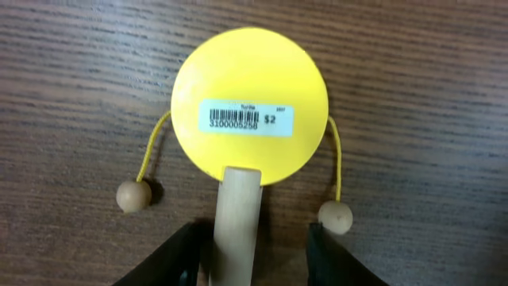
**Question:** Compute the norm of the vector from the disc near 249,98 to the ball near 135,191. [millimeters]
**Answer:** 51 mm

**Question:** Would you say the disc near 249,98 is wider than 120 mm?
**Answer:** no

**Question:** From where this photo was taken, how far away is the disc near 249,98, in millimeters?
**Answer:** 81 mm

